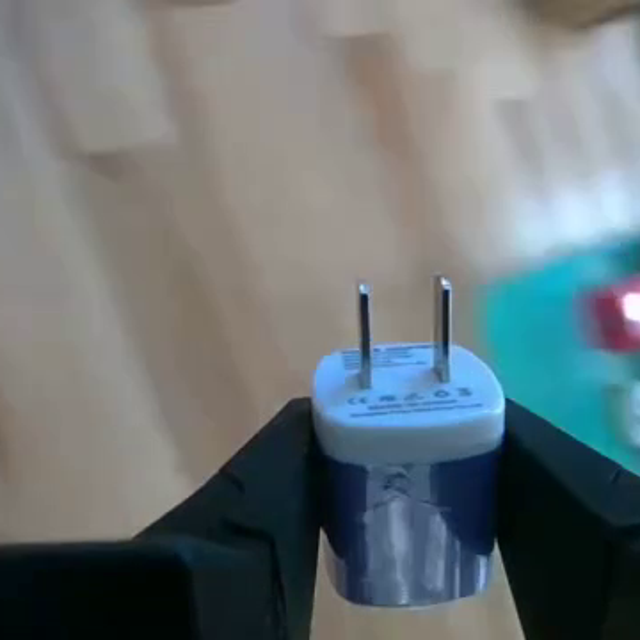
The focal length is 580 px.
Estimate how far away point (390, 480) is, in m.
0.082
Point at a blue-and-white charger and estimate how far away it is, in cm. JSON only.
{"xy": [408, 466], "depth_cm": 8.2}
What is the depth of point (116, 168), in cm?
20.5
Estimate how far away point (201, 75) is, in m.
0.224
